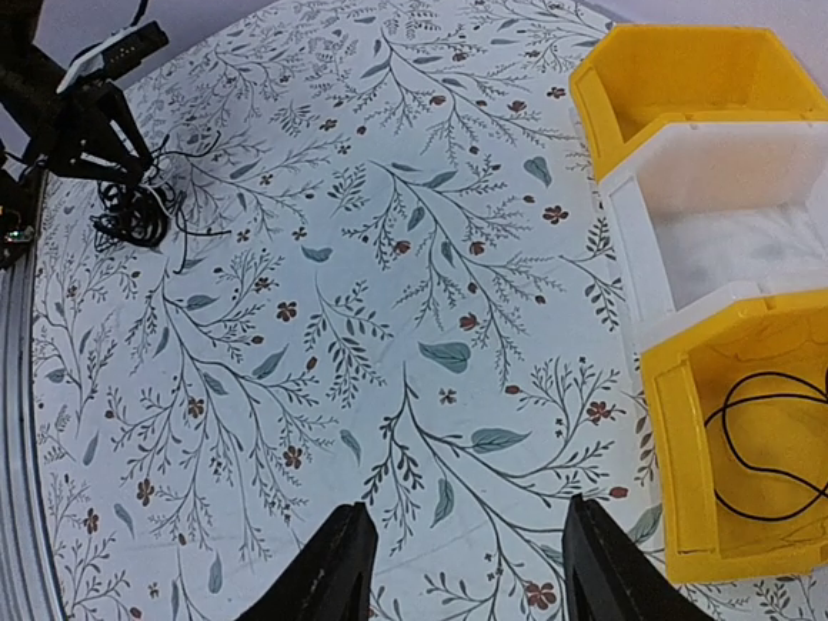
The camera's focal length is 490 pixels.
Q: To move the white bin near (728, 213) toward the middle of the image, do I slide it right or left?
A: Left.
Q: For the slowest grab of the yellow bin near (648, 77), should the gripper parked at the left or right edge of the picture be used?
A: Left.
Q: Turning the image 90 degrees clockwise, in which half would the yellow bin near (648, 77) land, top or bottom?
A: Bottom.
